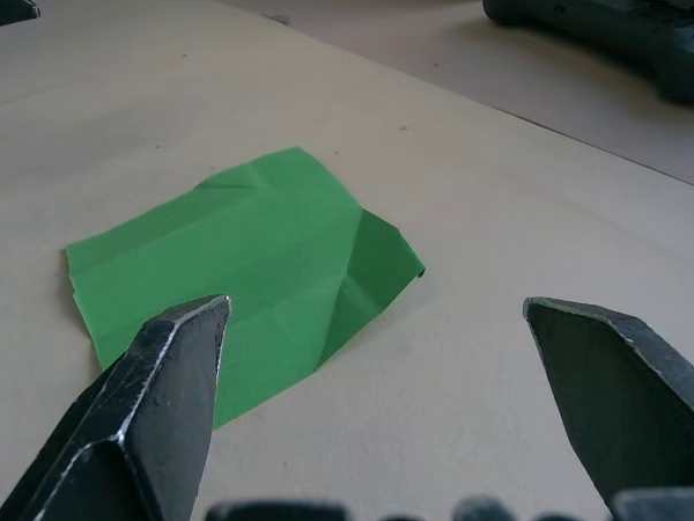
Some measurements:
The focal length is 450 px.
Next, the distance between the spot at pixel (288,298) and the spot at pixel (463,317).
Options: 0.024 m | 0.079 m | 0.145 m | 0.044 m
=> 0.079 m
am i right that the spot at pixel (463,317) is further from camera than the spot at pixel (677,28)
Options: Yes | No
=> No
What's the camera's distance to the spot at pixel (470,169)?
Options: 0.263 m | 0.083 m | 0.148 m
=> 0.263 m
Need depth of the spot at pixel (451,301) from the camera.
Options: 0.323 m | 0.203 m | 0.513 m
=> 0.203 m
Is the separation between the spot at pixel (252,199) and the camera under 0.45 m?
Options: No | Yes
=> Yes
What's the distance to the spot at pixel (582,422) from the camera position?
Options: 0.082 m | 0.058 m
=> 0.082 m
In this picture, how far from the camera is the spot at pixel (288,298)?
Options: 0.211 m | 0.038 m | 0.120 m | 0.068 m
=> 0.211 m
